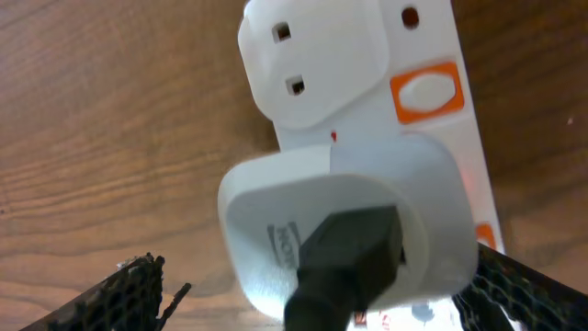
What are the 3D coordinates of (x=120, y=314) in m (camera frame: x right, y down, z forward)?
(-0.045, 0.040, 0.079)

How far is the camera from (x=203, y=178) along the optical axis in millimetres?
154

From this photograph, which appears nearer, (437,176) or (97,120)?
(437,176)

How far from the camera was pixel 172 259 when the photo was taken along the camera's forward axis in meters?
0.171

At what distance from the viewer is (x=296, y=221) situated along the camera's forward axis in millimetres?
75

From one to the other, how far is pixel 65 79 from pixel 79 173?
5.6cm

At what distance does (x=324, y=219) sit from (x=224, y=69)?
0.327 feet

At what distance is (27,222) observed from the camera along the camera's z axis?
209 mm

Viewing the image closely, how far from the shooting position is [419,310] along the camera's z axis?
0.339 feet

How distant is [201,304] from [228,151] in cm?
9.2

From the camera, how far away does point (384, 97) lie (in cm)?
9.3

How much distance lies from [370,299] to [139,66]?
0.527 feet

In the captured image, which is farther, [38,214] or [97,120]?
[38,214]

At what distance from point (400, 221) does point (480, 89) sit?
73 millimetres

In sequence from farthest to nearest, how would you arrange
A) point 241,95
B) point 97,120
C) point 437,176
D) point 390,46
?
point 97,120 → point 241,95 → point 390,46 → point 437,176

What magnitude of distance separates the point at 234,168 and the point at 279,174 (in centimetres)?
1.7

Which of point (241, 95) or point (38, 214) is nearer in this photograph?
point (241, 95)

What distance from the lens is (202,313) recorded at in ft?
0.560

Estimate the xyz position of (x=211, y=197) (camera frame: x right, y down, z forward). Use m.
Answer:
(-0.041, 0.017, 0.154)

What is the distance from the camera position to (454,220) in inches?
2.62

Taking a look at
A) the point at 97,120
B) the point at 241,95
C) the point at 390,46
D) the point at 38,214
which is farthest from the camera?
the point at 38,214

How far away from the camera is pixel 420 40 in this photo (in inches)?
3.53

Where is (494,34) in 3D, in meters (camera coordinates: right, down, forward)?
(0.071, -0.045, 0.103)
